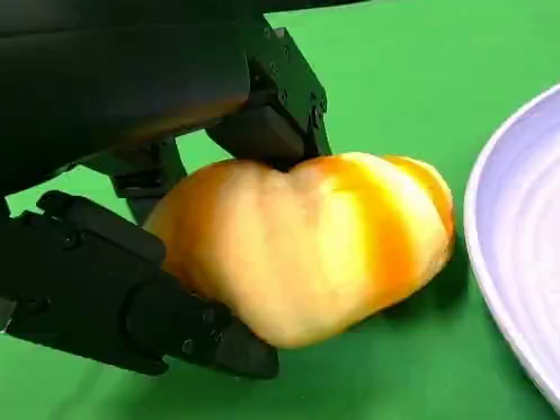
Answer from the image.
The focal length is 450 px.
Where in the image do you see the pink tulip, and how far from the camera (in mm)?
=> Not visible
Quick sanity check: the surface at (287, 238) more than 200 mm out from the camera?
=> No
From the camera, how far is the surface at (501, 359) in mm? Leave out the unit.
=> 121
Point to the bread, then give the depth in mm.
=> (310, 243), 115 mm
